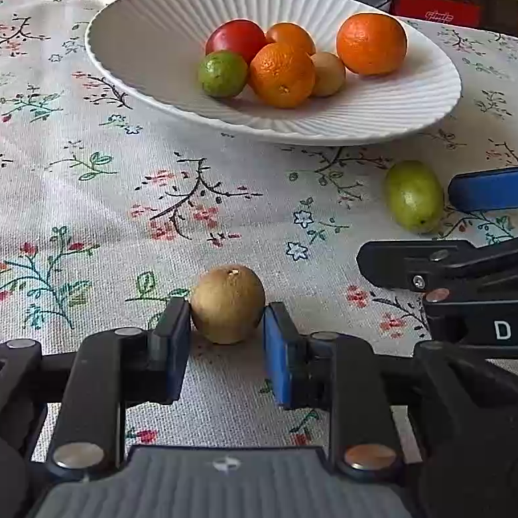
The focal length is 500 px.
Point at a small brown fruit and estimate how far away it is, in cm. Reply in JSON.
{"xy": [227, 303], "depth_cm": 14.7}
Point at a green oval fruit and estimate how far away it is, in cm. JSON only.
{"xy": [413, 195], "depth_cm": 20.2}
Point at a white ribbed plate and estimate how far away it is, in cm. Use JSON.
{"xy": [141, 56], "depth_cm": 26.1}
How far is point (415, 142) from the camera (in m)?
0.265
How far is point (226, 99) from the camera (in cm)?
26.4
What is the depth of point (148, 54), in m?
0.268
